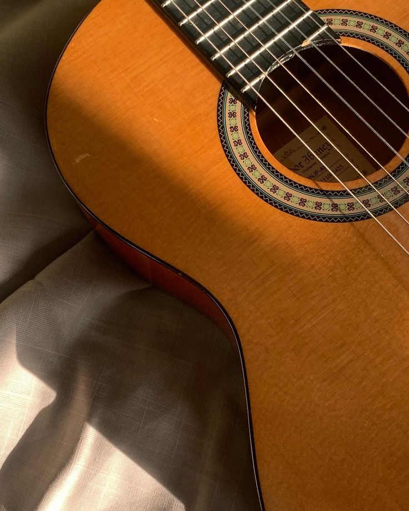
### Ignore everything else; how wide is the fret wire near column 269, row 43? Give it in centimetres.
0.2cm

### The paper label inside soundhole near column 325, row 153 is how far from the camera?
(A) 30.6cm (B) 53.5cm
B

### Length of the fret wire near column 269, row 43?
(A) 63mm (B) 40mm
A

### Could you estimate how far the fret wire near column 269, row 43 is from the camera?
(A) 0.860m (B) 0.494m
B

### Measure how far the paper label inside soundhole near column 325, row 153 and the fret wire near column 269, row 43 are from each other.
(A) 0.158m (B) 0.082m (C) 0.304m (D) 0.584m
B

